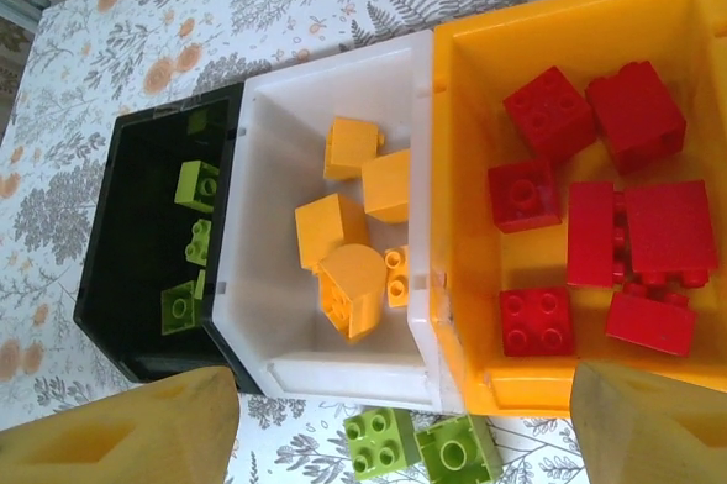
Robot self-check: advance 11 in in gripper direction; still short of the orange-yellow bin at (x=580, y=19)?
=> no
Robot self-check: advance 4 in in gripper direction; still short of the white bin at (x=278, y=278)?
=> yes
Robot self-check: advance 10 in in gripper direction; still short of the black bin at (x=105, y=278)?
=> no
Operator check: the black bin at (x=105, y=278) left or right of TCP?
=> left
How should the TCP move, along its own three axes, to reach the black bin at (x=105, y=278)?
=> 0.190 m left, 0.104 m down, 0.193 m forward
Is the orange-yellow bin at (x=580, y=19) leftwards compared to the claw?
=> no
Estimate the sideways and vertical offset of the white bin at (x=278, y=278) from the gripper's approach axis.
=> 0.070 m left, 0.086 m down
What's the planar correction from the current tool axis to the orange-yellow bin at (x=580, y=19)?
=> 0.080 m right, 0.056 m up
